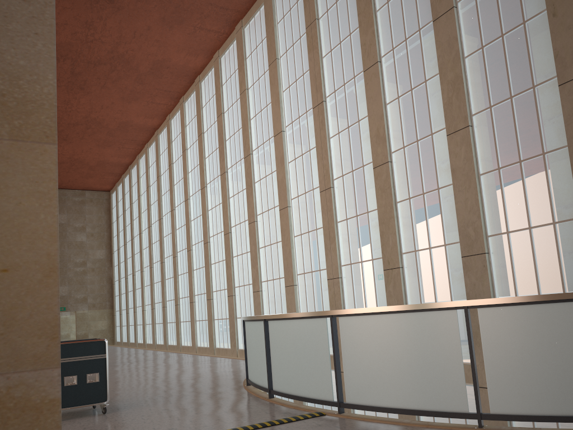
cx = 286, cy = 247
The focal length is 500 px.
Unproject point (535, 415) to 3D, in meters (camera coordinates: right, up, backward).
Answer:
(3.26, -2.20, -6.48)

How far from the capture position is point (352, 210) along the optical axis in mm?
18178

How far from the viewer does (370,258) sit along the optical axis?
1729 centimetres

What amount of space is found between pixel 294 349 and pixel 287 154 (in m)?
14.1

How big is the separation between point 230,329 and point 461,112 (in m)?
18.0

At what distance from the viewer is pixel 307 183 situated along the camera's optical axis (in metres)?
20.9

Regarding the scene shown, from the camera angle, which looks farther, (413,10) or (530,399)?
(413,10)

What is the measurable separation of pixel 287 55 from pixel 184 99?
1418 cm

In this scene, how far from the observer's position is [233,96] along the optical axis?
90.2 ft

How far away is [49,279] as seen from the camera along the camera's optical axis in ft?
14.7

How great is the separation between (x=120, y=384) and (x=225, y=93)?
18665mm

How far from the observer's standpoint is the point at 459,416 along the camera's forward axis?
6977 millimetres

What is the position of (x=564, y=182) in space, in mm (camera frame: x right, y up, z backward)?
(6369, 1495, -11352)

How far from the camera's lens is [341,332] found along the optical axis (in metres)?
8.45

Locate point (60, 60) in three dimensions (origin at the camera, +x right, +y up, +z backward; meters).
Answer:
(-13.22, 10.90, -28.93)

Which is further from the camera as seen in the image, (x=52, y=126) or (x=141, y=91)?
(x=141, y=91)

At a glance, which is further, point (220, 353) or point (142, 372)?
point (220, 353)

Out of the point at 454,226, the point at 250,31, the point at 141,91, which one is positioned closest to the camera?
the point at 454,226

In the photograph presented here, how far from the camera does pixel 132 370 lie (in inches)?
770

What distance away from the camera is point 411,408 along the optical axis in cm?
744

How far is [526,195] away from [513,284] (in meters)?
2.23

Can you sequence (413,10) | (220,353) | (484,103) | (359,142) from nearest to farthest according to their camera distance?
(484,103) → (413,10) → (359,142) → (220,353)

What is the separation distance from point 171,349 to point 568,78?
3218cm
